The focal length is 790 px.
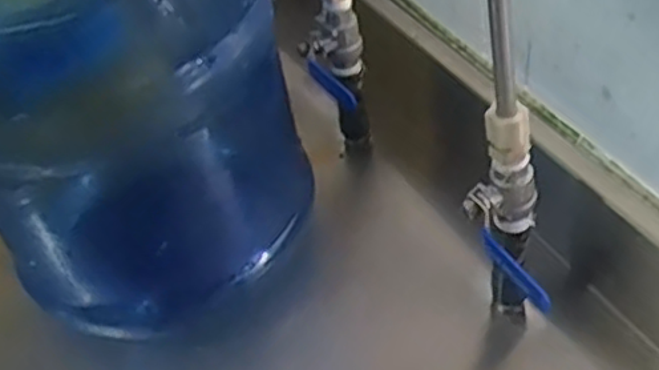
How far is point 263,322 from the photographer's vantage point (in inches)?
25.13

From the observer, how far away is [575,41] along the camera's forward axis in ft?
2.167

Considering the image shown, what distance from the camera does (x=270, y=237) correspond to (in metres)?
0.630

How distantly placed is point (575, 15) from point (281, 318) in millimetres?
348

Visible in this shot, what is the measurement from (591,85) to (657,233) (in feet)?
0.560

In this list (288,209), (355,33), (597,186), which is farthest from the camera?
(355,33)

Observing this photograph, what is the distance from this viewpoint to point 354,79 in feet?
2.377

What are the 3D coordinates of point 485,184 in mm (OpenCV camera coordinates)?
(105, 0, 529)

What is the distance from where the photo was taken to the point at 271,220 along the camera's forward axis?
0.626 metres

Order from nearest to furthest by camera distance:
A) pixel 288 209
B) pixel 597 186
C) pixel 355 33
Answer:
1. pixel 597 186
2. pixel 288 209
3. pixel 355 33

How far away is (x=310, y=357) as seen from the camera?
2.035ft

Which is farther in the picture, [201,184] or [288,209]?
[288,209]

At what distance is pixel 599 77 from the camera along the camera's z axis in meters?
0.651

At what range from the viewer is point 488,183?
0.528 m

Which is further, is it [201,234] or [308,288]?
[308,288]

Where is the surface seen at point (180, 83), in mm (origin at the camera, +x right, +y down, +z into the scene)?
(-96, -65, 513)

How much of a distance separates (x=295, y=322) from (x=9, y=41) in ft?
0.991

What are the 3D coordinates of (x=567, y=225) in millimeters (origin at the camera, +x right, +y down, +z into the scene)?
(193, 33, 634)

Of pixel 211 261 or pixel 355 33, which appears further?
pixel 355 33

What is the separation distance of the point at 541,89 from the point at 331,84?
0.698ft

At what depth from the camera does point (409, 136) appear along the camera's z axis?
76.6cm

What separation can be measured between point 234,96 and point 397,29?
254 millimetres

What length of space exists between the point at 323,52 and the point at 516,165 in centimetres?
24.5
